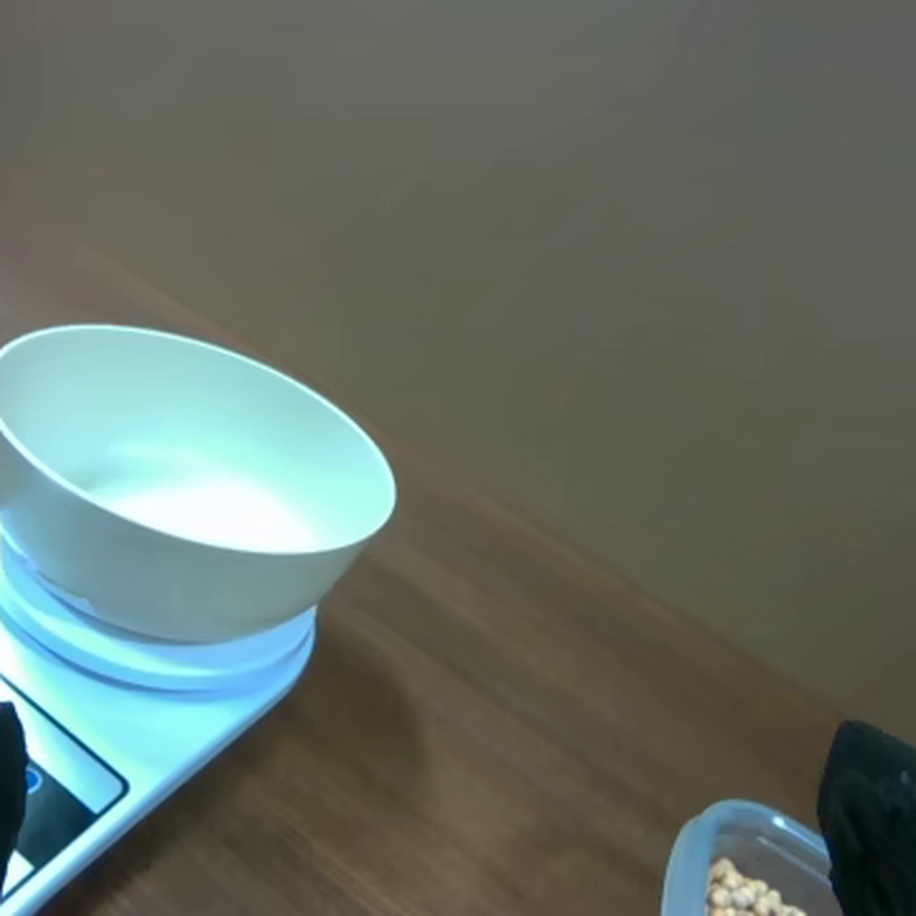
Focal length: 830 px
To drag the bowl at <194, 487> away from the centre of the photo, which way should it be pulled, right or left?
left

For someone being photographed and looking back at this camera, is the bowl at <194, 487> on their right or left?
right

